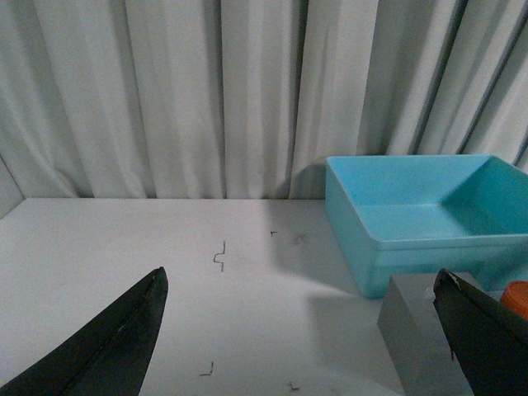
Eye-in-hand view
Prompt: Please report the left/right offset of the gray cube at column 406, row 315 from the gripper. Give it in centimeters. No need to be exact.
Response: right by 13cm

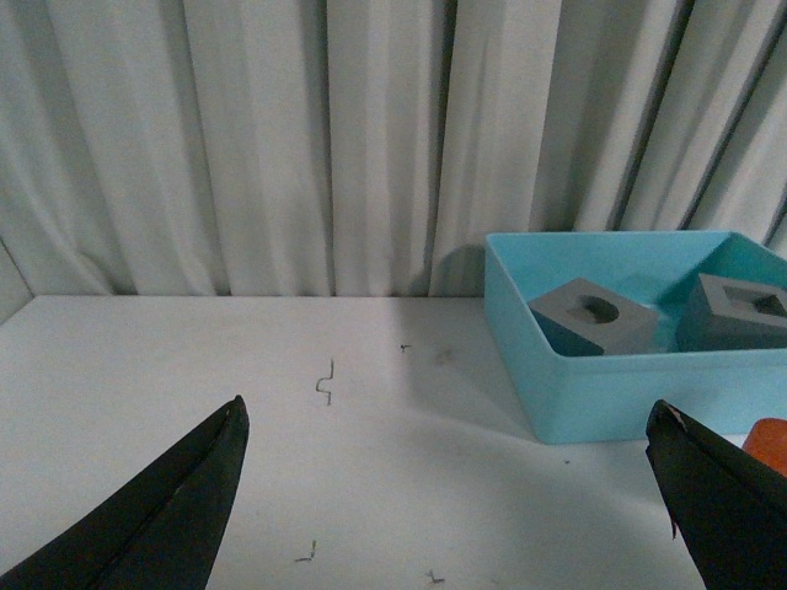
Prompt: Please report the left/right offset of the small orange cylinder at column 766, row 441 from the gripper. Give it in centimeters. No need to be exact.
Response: right by 25cm

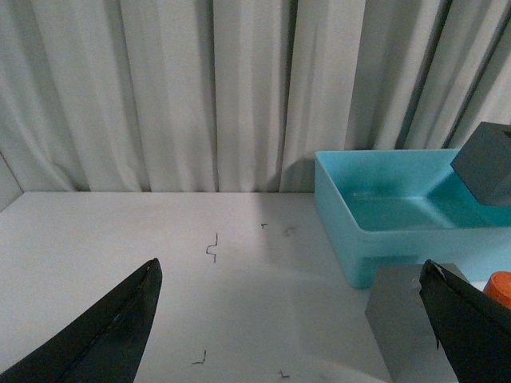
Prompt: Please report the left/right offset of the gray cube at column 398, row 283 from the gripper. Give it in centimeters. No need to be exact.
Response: right by 14cm

